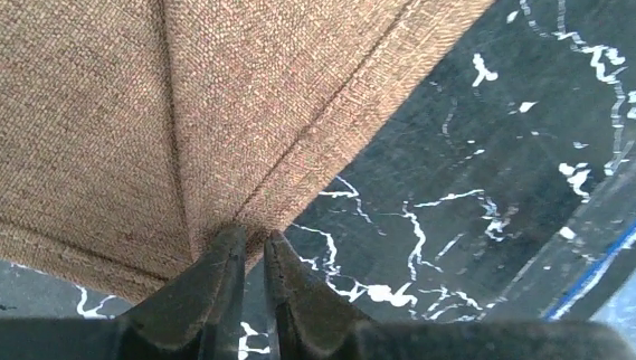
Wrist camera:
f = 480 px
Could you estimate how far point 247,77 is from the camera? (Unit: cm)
It's 12.6 cm away.

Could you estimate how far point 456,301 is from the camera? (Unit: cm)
It's 26.1 cm away.

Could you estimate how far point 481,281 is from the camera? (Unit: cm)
It's 26.4 cm away.

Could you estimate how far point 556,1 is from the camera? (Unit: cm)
It's 18.5 cm away.

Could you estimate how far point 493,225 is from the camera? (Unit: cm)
It's 24.0 cm away.

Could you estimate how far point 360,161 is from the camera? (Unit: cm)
It's 17.5 cm away.

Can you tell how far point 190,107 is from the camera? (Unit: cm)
I'd estimate 12.1 cm.

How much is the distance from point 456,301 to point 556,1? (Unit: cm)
It's about 14.9 cm.

